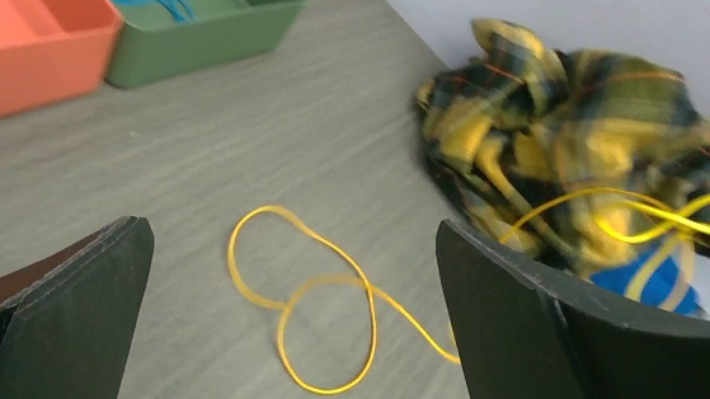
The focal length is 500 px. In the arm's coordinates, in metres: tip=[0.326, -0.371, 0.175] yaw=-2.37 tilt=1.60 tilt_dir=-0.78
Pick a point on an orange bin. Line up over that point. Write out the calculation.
Orange bin: pixel (8, 31)
Spot straight below the gripper: (157, 390)
Offset right in the image ≈ -0.144 m
Offset up in the image ≈ 0.203 m
Image right, in the arm's axes = (cos(yaw), sin(yaw)) = (cos(-2.37), sin(-2.37)) = (-0.717, -0.697)
Image up, in the arm's axes = (-sin(yaw), cos(yaw)) = (0.697, -0.717)
Move = offset right * image right + offset up * image up = -0.144 * (-0.717, -0.697) + 0.203 * (0.697, -0.717) = (0.245, -0.045) m
Target = tip + move = (0.326, -0.371) + (0.245, -0.045) = (0.571, -0.416) m
Distance to move = sqrt(0.245^2 + (-0.045)^2) = 0.249 m
Lined up to begin with (within 0.02 m)? 0.249 >= 0.02, so no
